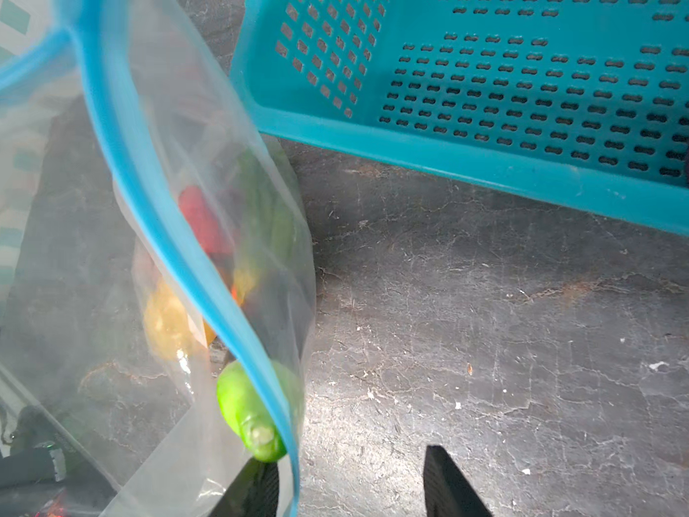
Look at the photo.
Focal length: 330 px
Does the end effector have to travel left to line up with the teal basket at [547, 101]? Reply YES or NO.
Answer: NO
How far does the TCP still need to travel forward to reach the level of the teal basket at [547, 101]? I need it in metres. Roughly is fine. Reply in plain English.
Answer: Along where the gripper points, the separation between its tips and the teal basket at [547, 101] is 0.18 m.
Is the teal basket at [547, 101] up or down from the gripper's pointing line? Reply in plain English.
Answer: For pointing at the teal basket at [547, 101], the required vertical shift in the gripper's own frame is up.
